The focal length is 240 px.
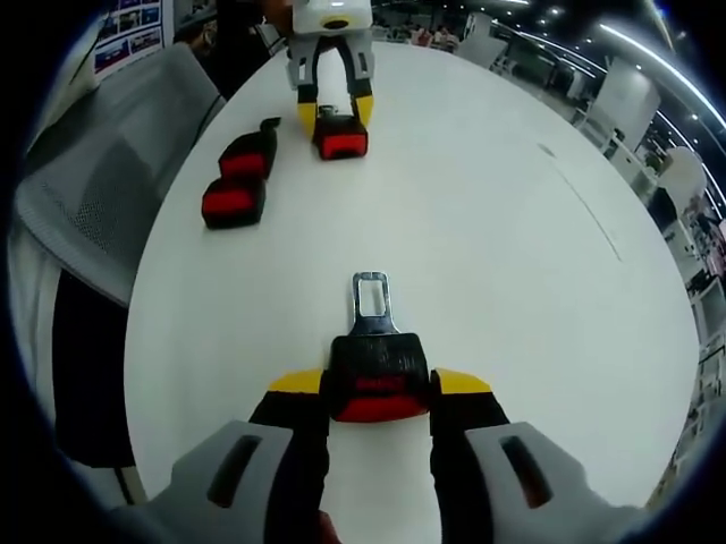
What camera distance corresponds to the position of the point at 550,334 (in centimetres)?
16.0

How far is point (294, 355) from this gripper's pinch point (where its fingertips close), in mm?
52

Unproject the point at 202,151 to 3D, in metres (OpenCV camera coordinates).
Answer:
(-0.230, -0.163, 0.239)

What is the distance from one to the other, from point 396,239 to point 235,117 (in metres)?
0.346

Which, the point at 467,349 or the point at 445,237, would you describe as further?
the point at 445,237

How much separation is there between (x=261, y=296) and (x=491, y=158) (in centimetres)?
32.9

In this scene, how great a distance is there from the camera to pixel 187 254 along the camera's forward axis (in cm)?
16.1

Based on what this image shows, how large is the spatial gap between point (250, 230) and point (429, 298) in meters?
0.152

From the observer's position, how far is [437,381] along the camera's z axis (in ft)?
0.321

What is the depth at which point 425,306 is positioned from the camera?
16.3cm

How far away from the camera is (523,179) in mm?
271

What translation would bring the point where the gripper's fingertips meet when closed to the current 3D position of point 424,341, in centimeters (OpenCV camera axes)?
(3.1, -1.5, 2.4)

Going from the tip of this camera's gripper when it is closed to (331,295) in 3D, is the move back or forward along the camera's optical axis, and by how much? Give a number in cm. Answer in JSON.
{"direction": "forward", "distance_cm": 3.4}

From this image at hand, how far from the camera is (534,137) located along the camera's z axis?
0.354m

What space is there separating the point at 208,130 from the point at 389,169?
0.301m

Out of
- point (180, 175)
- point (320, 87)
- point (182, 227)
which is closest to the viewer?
point (182, 227)

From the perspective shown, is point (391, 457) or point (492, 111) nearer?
point (391, 457)

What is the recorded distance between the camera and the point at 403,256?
183mm

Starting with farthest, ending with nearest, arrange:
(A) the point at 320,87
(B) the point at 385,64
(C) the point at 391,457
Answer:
(B) the point at 385,64
(A) the point at 320,87
(C) the point at 391,457

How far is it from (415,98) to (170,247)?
1.442 ft

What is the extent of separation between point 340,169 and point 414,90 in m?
0.319

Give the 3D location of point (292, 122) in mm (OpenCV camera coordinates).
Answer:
(-110, -208, 279)

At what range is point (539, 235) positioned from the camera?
0.728 feet

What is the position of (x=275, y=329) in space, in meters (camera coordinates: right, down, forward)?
(-0.061, 0.038, 0.142)

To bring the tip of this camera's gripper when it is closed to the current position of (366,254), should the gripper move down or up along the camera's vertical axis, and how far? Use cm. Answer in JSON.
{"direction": "up", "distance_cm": 7.4}

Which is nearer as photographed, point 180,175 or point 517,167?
point 180,175

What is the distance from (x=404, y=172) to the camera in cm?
24.1
